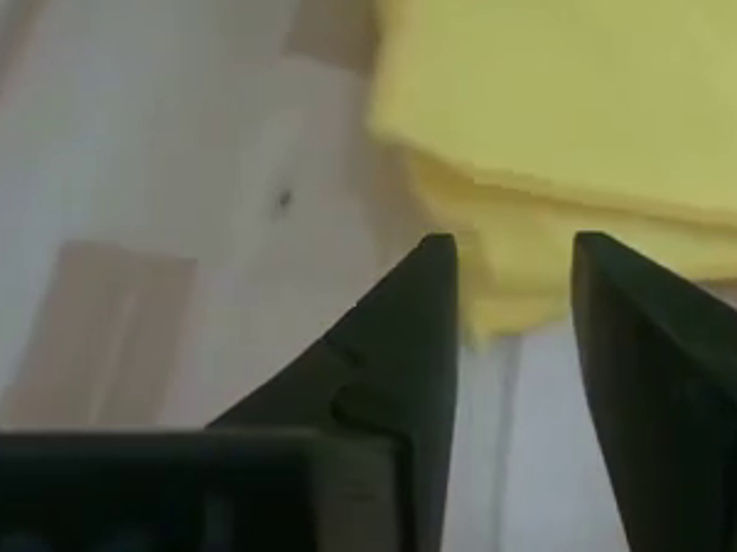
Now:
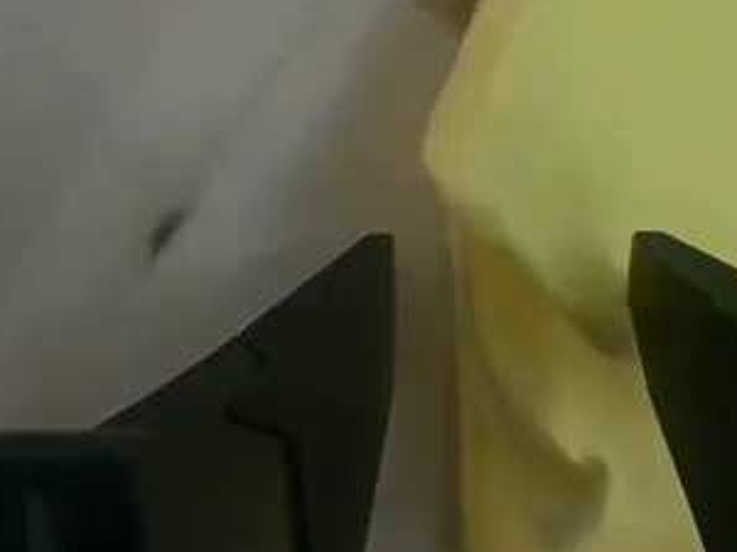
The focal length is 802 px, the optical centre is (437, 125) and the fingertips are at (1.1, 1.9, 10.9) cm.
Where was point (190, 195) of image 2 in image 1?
[291, 181]
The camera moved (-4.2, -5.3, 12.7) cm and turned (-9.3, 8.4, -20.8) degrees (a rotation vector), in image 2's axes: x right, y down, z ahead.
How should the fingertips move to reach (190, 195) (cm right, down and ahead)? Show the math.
Same point in image 1: (291, 181)
Lens distortion: small
Without the rotation = (291, 181) rotated by (9.3, -8.4, 20.8) degrees = (179, -27)
Shift in y = -27 - 195 = -222 px
Pixels from centre = -27 - 125 = -152 px
Depth = (focal length × move down - pixels from centre × move ahead) / shift = (802 × (-5.3) - (-152) × 12.7) / (-222) = (-4250.6 - (-1930.4)) / (-222) = -2320.2 / (-222) = 10.5 cm
Right of the camera = (x - centre x) × depth / focal length = (190 - 437) × 10.5 / 802 = -3.2 cm
Down from the camera = (y - centre y) × depth / focal length = (195 - 125) × 10.5 / 802 = 0.9 cm
From the fingertips = (right, down, depth) - fingertips = (-3.2, 0.9, 10.5) - (1.1, 1.9, 10.9) = (-4.3, -1.0, -0.4) cm
Is that point where the fingertips would close? maybe
